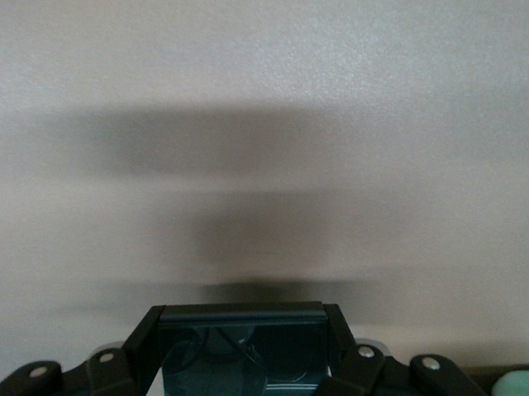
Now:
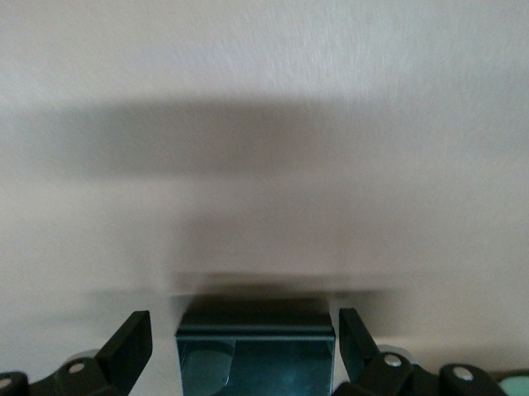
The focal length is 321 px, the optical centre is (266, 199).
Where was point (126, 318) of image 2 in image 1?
[144, 310]
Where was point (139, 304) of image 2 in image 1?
[156, 294]
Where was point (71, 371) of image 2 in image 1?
on the gripper
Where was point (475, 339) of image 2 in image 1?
[476, 333]
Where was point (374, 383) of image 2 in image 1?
on the gripper
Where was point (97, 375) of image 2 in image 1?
on the gripper
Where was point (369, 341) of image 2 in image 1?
on the gripper
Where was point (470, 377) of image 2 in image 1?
on the gripper
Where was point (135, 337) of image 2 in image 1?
on the gripper
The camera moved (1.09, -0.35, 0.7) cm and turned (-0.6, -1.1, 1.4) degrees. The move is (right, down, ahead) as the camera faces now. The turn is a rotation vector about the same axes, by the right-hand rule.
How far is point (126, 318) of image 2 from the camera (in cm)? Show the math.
Match in image 1: (144, 310)
Lens distortion: small
With the camera's turn undone = (144, 310) rotated by (0.6, 1.1, -1.4) degrees = (154, 308)
Shift in x = 154 - 126 = 28 px
Pixels from centre = 154 - 266 = -112 px
Depth = (focal length * move right - pixels from centre * move ahead) / shift = (321 * 1.09 - (-112) * 0.7) / 28 = (349.89 - (-78.4)) / 28 = 428.29 / 28 = 15.3 cm
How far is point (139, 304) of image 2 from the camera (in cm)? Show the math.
Match in image 1: (156, 294)
Lens distortion: small
With the camera's turn undone = (156, 294) rotated by (0.6, 1.1, -1.4) degrees = (165, 292)
Shift in x = 165 - 139 = 26 px
Pixels from centre = 165 - 266 = -101 px
Depth = (focal length * move right - pixels from centre * move ahead) / shift = (321 * 1.09 - (-101) * 0.7) / 26 = (349.89 - (-70.7)) / 26 = 420.59 / 26 = 16.2 cm
